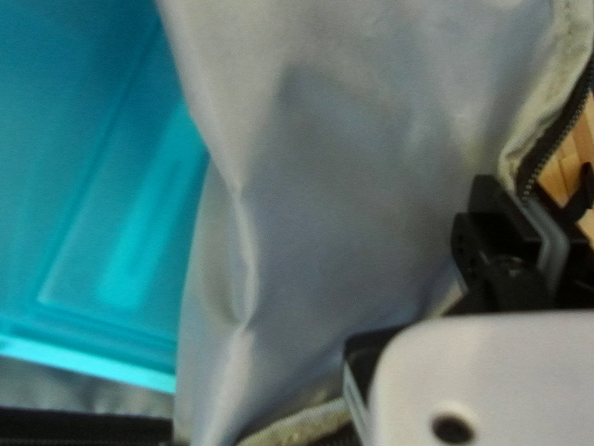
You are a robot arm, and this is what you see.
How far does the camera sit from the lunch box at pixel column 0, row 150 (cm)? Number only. 15.2
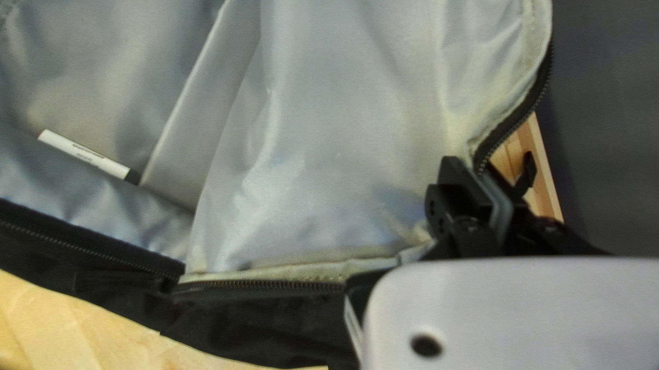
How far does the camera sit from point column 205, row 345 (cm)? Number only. 23.3
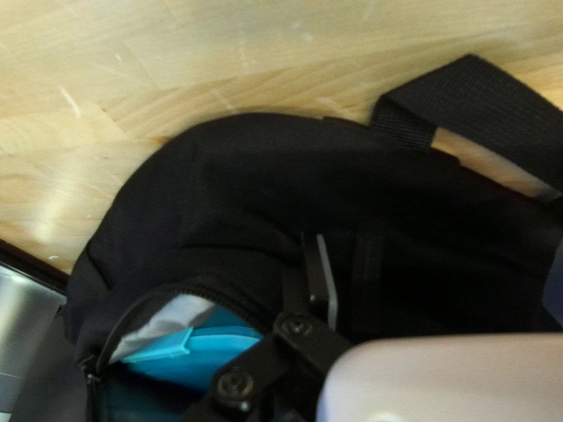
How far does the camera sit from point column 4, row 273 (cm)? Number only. 47.5
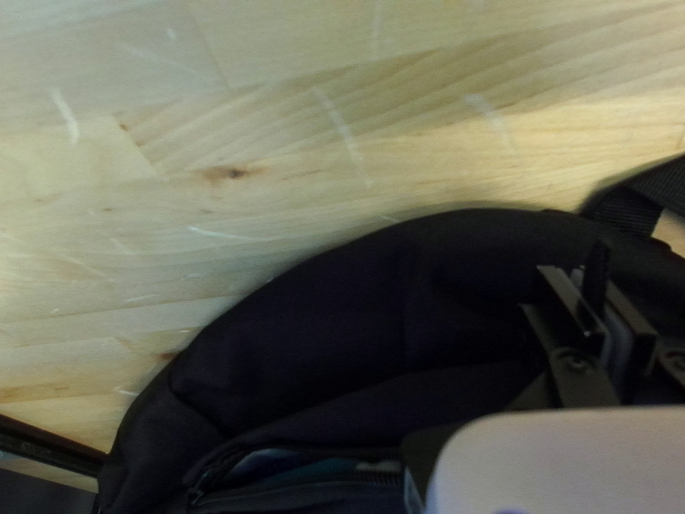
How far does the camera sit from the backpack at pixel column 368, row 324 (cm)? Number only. 21.9
